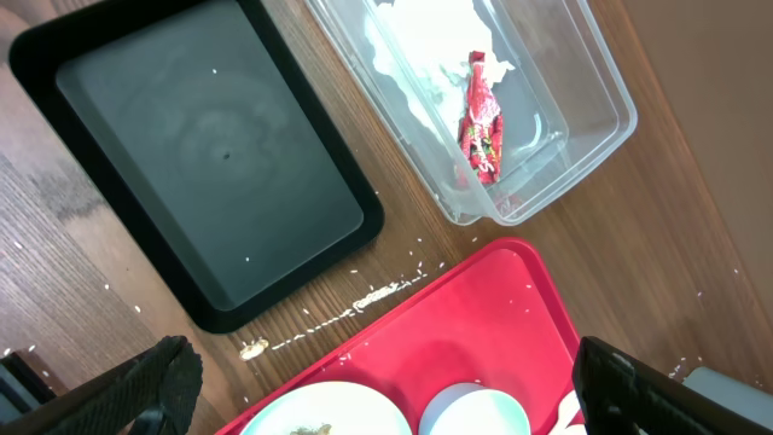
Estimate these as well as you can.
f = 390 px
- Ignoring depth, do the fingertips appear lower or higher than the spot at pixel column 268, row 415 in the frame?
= higher
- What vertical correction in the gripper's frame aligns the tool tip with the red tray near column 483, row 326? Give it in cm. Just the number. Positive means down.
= 22.9
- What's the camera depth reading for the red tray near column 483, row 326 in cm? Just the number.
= 43.7
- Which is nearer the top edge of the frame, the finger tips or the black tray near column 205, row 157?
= the black tray near column 205, row 157
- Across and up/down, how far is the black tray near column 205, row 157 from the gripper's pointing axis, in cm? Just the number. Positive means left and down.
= 16.3, 3.4
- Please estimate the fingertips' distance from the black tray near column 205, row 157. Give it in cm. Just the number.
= 31.7
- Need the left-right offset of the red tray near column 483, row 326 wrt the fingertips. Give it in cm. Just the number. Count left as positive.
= -10.9
